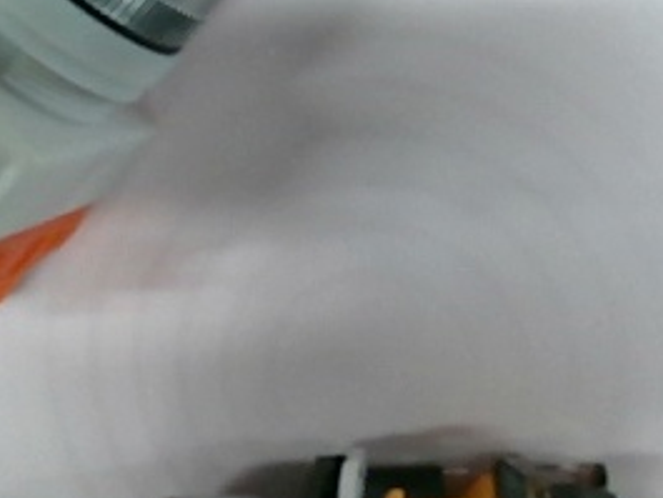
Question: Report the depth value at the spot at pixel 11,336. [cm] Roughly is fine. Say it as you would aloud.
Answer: Fifteen centimetres

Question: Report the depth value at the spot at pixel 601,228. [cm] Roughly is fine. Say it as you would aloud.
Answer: Thirteen centimetres

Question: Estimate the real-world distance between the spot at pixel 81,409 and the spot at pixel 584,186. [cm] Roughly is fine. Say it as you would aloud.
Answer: Eight centimetres

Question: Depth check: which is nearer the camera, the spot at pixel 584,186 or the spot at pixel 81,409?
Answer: The spot at pixel 584,186

